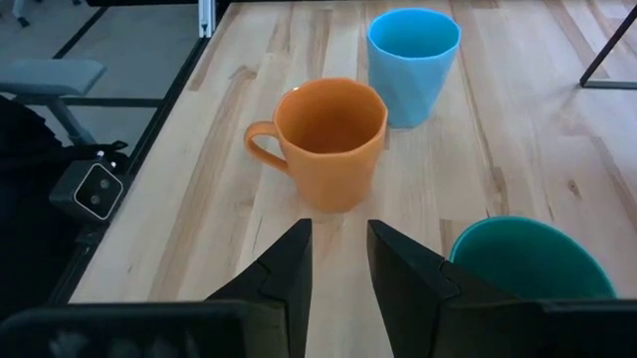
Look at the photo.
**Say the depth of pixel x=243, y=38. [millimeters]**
Looks like 492mm.

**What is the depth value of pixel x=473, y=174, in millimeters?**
Roughly 318mm.

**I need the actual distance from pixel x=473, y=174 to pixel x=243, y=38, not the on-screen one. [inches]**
Around 15.1in, point to point.

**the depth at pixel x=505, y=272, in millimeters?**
Depth: 207mm.

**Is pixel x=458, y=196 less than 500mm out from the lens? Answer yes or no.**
yes

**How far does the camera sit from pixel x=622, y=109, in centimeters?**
Roughly 35.2cm.

